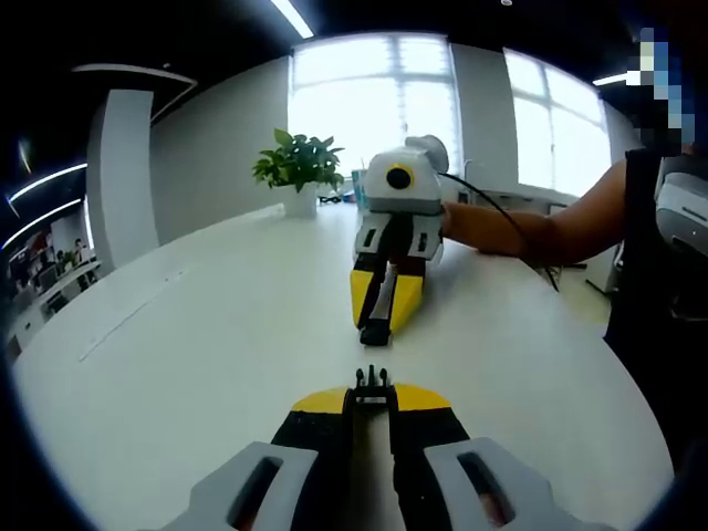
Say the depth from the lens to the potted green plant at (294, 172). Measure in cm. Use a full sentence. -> The z-distance from the camera to the potted green plant at (294, 172) is 74 cm.
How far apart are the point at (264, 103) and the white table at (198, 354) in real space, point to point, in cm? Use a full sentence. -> Measured in 3D, the distance from the point at (264, 103) to the white table at (198, 354) is 267 cm.
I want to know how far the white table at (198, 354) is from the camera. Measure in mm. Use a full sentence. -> In this image, the depth of the white table at (198, 354) is roughly 159 mm.
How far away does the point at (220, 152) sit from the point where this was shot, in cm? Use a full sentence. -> The point at (220, 152) has a depth from the camera of 196 cm.
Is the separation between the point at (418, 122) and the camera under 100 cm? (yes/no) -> No
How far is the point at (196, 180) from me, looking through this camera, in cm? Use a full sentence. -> The distance from the camera to the point at (196, 180) is 208 cm.
